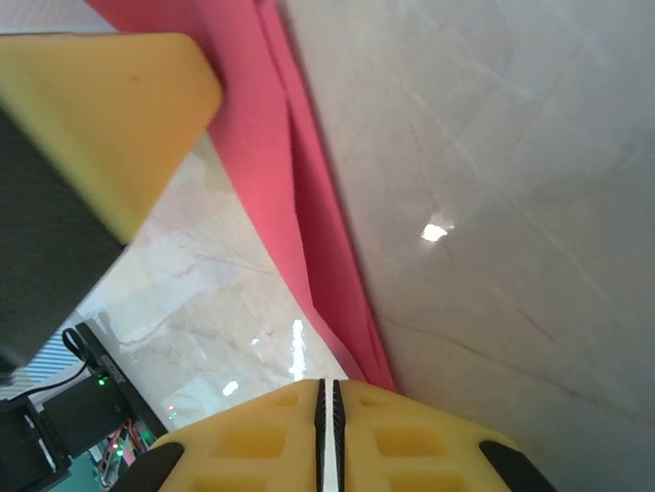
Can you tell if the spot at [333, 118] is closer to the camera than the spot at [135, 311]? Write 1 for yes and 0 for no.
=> 1
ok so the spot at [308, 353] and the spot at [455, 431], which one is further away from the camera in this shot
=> The spot at [308, 353] is further.
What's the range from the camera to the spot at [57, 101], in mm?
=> That's 60 millimeters.
